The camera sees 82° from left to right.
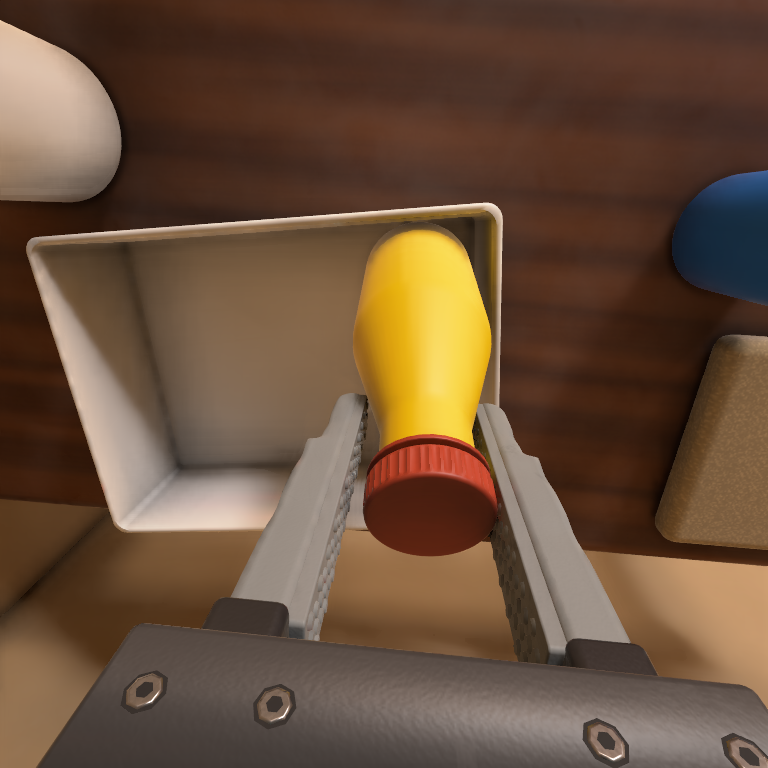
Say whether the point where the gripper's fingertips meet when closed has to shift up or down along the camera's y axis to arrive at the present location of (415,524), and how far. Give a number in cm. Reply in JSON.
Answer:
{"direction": "down", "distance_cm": 2.3}

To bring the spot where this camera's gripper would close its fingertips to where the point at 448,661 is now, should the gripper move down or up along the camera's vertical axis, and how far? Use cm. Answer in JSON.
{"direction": "down", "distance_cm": 2.2}

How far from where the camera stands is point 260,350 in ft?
1.02

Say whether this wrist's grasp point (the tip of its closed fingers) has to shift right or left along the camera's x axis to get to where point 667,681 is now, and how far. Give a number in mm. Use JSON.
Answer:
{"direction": "right", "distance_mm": 23}

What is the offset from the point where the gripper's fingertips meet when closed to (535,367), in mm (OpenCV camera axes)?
(94, -25, 144)

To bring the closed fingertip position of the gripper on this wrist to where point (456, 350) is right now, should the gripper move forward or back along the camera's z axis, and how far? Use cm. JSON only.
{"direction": "back", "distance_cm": 2.5}

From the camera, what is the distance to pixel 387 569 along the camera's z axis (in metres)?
0.61

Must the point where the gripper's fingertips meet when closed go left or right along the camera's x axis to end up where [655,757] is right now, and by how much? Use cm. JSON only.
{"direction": "right", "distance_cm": 1.6}

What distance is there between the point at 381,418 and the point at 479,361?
0.04 m

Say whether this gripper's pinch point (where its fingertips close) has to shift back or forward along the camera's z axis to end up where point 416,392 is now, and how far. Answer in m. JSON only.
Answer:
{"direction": "back", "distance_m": 0.038}

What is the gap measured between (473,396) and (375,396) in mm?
31

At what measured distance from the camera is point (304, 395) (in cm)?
32.0

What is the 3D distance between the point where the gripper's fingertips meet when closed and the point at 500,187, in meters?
0.18

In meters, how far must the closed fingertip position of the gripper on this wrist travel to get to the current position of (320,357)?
0.16

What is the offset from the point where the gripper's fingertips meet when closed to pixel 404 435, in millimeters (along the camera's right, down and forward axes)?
(-8, 1, -50)

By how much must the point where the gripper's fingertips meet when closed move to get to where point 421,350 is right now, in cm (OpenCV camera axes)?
(-0.1, -2.4, -2.8)

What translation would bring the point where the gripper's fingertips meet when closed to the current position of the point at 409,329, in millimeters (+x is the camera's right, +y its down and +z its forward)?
(-5, -31, -22)

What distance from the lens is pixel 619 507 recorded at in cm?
34.8

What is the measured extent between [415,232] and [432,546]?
145 mm

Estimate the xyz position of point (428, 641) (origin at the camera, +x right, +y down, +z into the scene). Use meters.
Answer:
(0.052, 0.300, 0.510)
